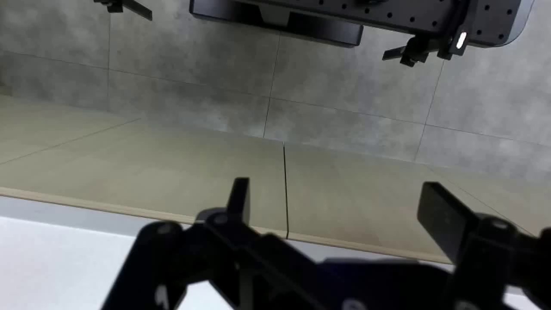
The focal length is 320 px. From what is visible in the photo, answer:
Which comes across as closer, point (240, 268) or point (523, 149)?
point (240, 268)

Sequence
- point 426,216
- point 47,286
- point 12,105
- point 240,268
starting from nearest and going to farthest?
point 240,268, point 426,216, point 47,286, point 12,105

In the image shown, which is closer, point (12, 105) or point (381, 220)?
point (381, 220)

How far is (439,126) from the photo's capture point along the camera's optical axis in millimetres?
949

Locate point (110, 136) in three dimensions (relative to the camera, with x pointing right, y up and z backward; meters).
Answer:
(-0.365, 0.044, -0.690)

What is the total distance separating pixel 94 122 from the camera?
0.785 meters

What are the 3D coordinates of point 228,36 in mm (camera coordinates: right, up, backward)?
(-140, 340, -897)

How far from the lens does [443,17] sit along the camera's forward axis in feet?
1.276

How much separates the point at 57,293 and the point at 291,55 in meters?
0.760

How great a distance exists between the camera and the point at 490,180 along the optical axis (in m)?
0.902

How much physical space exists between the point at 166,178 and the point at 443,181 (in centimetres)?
68.1

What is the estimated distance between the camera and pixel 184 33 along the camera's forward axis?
0.896 meters

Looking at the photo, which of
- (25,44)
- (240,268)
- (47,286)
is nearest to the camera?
(240,268)

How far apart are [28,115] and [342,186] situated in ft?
2.409

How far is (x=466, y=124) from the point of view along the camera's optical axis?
0.947 metres

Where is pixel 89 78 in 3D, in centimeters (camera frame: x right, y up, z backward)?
(-55.4, 23.1, -93.0)

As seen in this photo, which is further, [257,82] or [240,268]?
[257,82]

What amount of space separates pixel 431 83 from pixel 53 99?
111.2 centimetres

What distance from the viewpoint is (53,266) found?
37.5 centimetres

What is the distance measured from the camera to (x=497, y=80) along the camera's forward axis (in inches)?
36.04

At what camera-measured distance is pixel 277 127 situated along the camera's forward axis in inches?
37.76

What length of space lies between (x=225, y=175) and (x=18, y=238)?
29.8 cm

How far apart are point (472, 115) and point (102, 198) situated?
0.981 m
